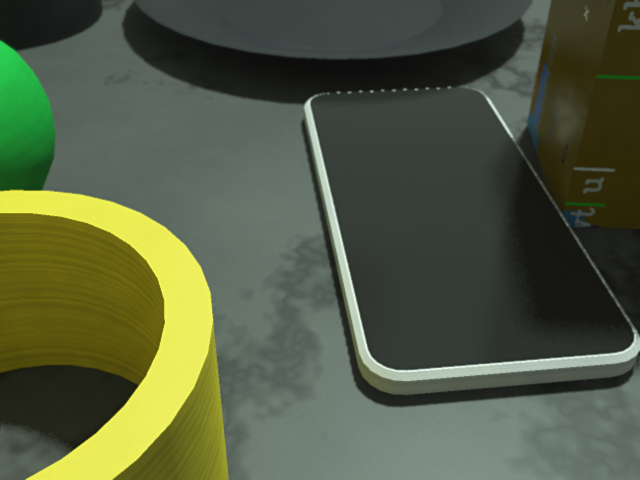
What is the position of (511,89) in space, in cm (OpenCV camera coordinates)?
(8.1, -6.4, 32.7)

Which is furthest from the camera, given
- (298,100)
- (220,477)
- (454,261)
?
(298,100)

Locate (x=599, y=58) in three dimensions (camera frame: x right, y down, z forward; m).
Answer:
(0.078, -0.051, 0.215)

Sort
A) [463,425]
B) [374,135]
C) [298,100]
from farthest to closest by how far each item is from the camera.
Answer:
[298,100] > [374,135] > [463,425]

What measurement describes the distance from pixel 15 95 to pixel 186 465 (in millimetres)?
126

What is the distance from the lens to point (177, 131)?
29.6 centimetres

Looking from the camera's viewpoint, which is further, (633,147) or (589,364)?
(633,147)

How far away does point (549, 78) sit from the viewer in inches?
10.64

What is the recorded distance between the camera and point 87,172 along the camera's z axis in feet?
0.892

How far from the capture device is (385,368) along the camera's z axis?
7.42 inches

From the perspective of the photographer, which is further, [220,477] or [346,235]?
[346,235]

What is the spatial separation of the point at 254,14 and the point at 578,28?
0.615ft

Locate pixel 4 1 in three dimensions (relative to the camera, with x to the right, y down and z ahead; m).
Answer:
(-0.139, -0.105, 0.339)

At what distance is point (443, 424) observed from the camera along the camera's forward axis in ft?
0.607

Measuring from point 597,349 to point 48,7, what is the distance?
28.2cm

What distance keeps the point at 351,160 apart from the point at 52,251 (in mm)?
118

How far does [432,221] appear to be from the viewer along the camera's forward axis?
23.7 centimetres

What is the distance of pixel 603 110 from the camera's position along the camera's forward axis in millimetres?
223

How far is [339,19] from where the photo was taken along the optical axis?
37.6 cm

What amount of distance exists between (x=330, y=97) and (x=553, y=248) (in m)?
0.115

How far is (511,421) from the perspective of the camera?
0.186 meters

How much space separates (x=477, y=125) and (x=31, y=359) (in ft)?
0.572
